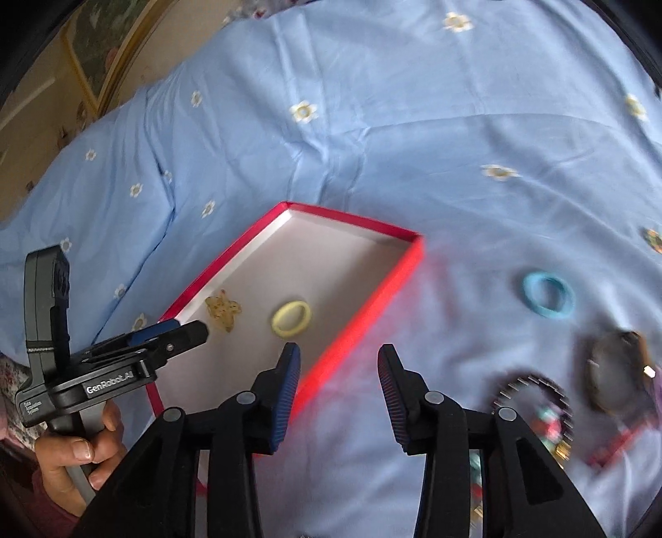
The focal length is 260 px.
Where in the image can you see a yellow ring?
(291,318)

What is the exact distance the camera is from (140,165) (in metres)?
0.58

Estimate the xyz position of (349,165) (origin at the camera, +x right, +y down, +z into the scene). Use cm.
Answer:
(2.1, -19.0, 37.6)

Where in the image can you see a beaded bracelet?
(538,393)

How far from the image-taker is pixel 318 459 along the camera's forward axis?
141 millimetres

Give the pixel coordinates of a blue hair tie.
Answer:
[548,295]

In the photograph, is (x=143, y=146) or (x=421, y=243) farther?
(x=143, y=146)

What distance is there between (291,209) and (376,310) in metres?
0.21

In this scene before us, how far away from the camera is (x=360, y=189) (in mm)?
318

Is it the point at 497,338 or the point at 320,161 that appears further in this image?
the point at 320,161

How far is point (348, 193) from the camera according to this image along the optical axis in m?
0.32

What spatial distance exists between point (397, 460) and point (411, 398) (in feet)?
0.28

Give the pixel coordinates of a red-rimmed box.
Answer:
(364, 319)

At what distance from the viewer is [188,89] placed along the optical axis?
0.42m

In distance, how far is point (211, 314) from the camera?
0.24 metres

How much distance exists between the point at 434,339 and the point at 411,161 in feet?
0.85

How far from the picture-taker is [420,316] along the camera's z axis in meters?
0.19

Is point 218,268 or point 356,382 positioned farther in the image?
point 218,268

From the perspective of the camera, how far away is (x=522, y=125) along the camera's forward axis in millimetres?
230

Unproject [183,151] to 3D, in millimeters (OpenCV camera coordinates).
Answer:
(-425, -368, 544)

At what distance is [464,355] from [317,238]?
20.9 cm
